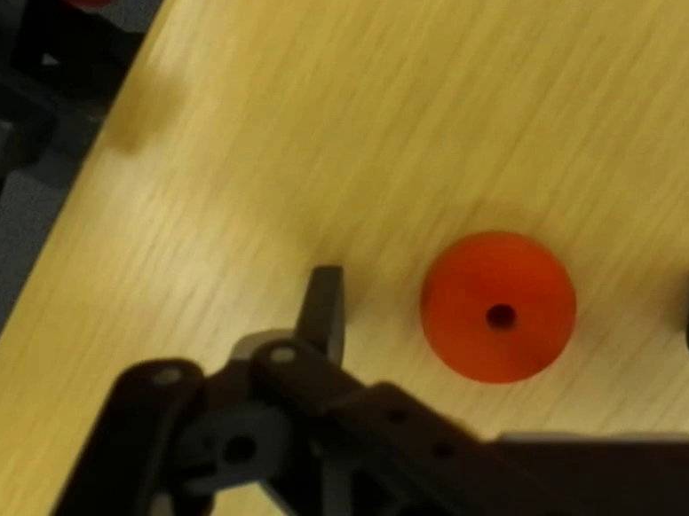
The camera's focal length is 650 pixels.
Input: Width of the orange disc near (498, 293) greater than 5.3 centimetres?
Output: No.
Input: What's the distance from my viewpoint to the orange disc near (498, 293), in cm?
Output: ~15.2 centimetres.
